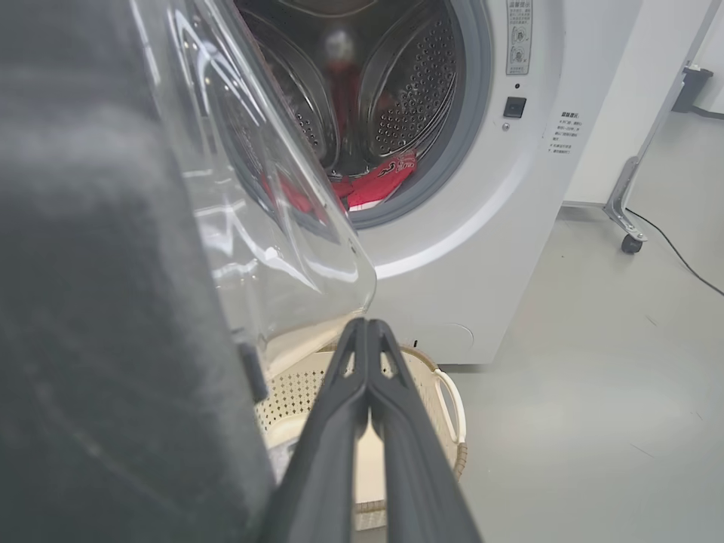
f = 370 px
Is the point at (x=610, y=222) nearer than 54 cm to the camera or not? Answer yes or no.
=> No
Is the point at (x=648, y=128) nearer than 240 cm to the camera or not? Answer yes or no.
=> Yes
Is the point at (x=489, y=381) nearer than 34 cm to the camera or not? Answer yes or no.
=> No
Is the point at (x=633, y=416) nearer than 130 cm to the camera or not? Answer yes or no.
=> Yes
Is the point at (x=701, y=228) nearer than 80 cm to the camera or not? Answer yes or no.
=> No
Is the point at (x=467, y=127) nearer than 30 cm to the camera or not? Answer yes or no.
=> No
